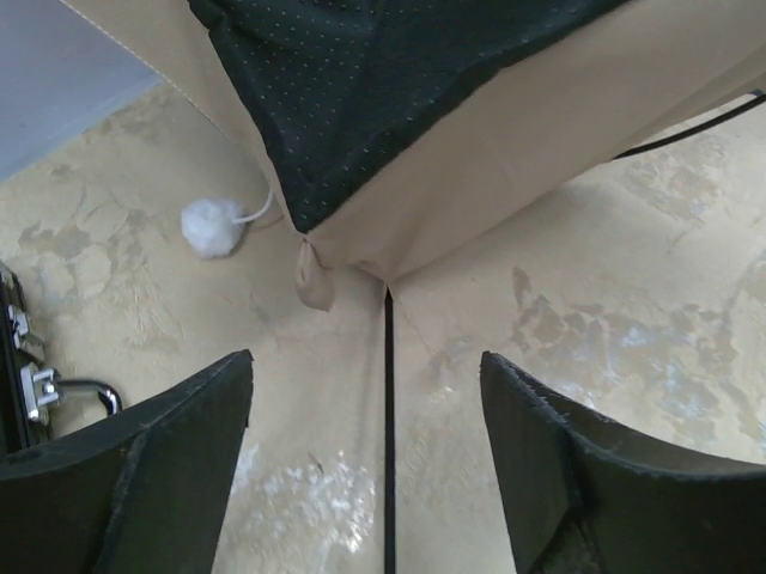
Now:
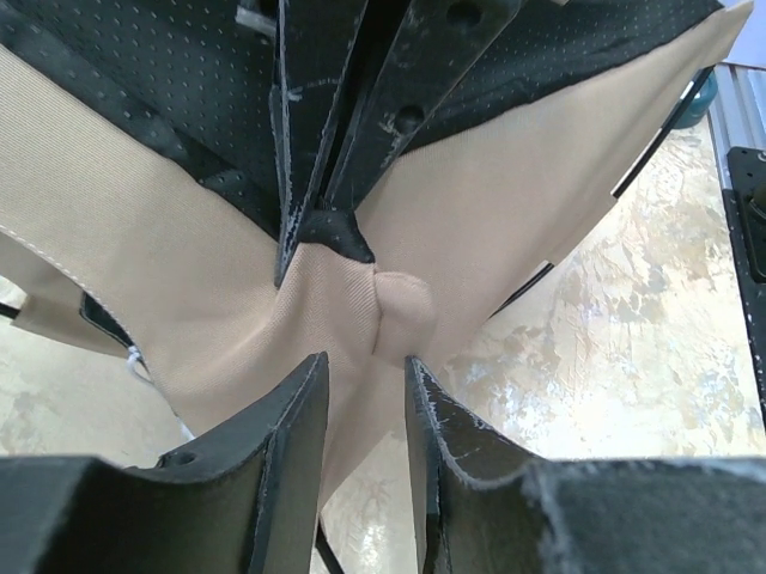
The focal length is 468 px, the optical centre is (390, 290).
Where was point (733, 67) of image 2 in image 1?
out of view
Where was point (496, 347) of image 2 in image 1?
[661, 317]
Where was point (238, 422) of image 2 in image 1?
on the gripper
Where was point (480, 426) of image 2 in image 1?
on the gripper
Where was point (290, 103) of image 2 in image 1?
moved
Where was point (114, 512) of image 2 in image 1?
on the gripper
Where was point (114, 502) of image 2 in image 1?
on the gripper
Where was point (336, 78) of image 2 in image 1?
moved
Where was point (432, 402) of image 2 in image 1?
on the gripper
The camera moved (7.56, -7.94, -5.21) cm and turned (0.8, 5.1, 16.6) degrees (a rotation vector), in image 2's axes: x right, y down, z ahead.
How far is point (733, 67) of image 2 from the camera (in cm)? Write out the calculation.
Same point in image 1: out of view, so can't triangulate
Depth ≈ 66.6 cm
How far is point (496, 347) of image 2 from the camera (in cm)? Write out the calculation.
Same point in image 1: (661, 317)
Lens distortion: small
Corrected for the turn = (661, 317) rotated by (-0.8, -5.1, -16.6) degrees = (606, 253)
Disparity in x = 606 - 496 = 110 px
Pixels from centre = 606 - 390 = 216 px
Depth = (focal length × move right - pixels from centre × move ahead) / disparity = (468 × 7.56 - 216 × (-5.21)) / 110 = (3538.08 - (-1125.36)) / 110 = 4663.44 / 110 = 42.4 cm
